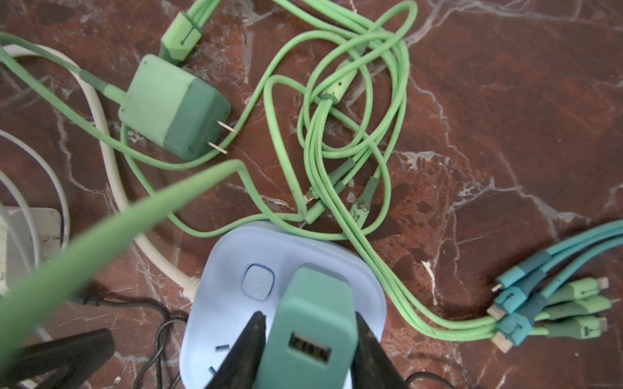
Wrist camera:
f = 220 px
Which one are the fingertips closer to: the loose green charger @ 175,108 or the teal plug @ 313,333?
Answer:
teal plug
